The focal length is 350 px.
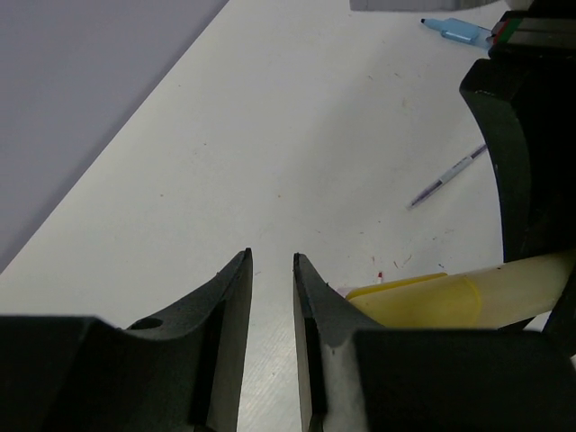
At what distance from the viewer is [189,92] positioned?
567mm

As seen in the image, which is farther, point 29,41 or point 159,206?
point 159,206

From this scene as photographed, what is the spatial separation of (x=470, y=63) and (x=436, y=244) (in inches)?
10.10

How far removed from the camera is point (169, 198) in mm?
524

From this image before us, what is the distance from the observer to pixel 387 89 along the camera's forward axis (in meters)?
0.491

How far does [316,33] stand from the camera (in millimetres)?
542

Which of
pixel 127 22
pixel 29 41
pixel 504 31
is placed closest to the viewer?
pixel 504 31

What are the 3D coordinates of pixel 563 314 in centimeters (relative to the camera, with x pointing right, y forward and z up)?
(9.8, 12.3, -3.4)

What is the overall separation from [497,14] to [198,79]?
44.7cm

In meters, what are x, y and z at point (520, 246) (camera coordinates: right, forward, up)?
(0.087, 0.130, -0.010)

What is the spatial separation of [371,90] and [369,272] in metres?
0.256

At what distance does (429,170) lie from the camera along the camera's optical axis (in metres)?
0.448

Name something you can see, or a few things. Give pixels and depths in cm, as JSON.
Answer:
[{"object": "yellow cap", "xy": [423, 301], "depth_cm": 10.1}, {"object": "blue pen", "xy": [459, 30], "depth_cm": 47.9}]

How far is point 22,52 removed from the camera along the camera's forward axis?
41.5cm

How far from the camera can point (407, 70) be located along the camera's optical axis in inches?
19.36

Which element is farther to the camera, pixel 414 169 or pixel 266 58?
pixel 266 58

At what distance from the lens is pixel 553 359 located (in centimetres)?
3.3

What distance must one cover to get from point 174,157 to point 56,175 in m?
0.186
